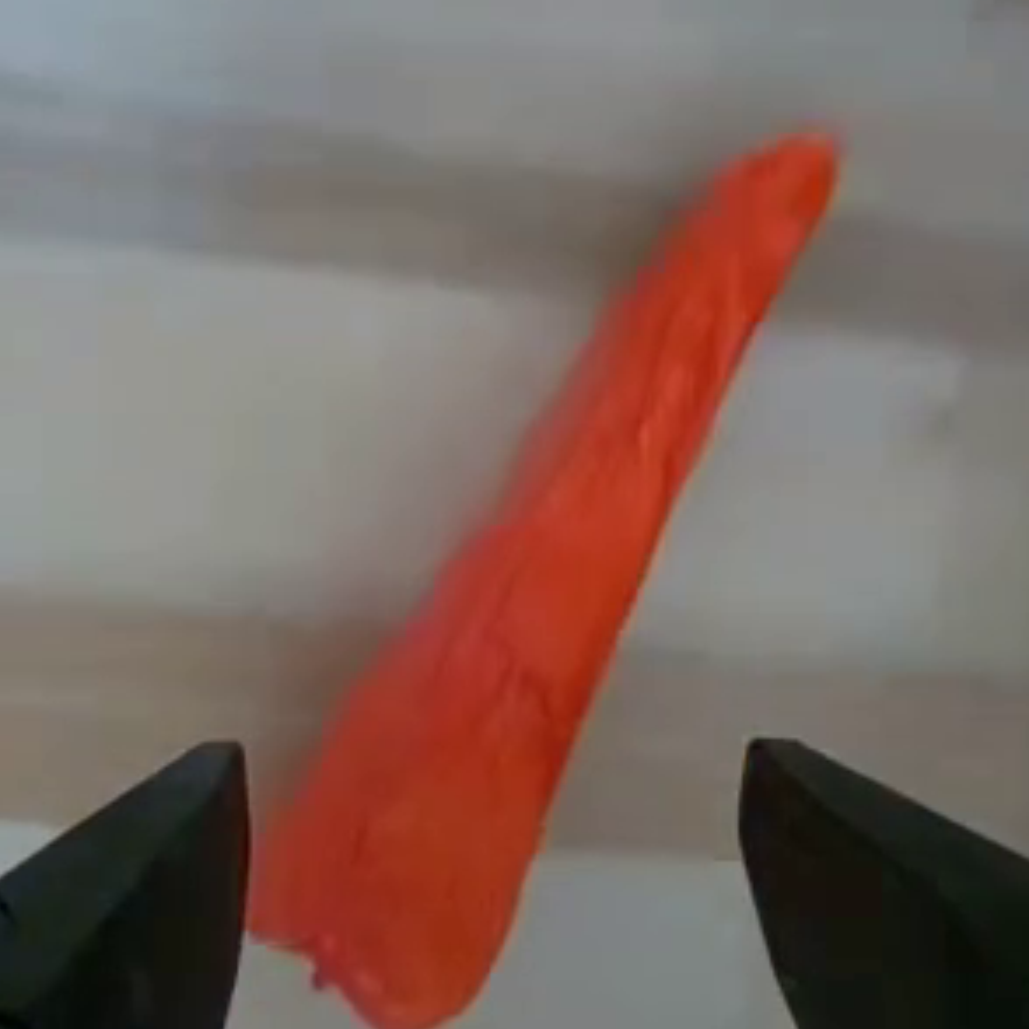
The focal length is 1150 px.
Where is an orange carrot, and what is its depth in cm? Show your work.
Location: (397, 845)
Endpoints: (339, 987), (665, 243)
Size in pixels = √((665 − 339)² + (987 − 243)²) = 812 px
Actual size ≈ 12.7 cm
Depth = focal length × actual size ÷ size in pixels = 1150 × 12.7 ÷ 812 = 18.0 cm
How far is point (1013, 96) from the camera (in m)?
0.190
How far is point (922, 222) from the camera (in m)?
0.191
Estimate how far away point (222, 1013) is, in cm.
9.6
